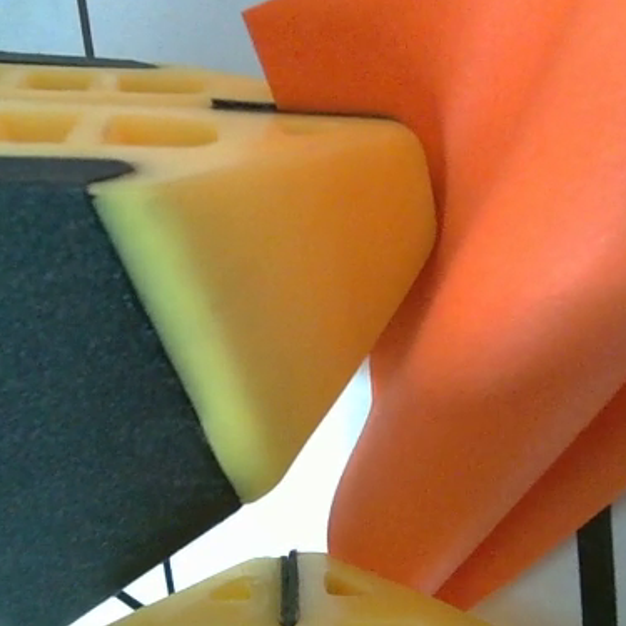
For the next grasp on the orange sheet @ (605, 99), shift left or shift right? Looks like right.
